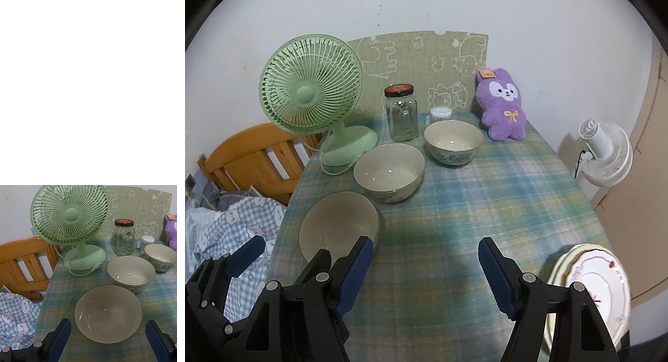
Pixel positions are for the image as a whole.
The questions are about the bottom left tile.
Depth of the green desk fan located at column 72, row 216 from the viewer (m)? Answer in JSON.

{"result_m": 0.273}

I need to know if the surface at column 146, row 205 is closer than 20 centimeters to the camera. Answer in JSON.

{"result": false}

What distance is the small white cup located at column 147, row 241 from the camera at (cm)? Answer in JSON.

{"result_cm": 41.6}

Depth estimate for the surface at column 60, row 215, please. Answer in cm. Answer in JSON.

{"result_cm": 26.9}

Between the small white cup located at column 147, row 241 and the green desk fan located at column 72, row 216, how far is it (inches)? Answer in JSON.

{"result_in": 12.0}

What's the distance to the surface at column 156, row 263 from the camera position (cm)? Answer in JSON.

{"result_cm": 31.9}

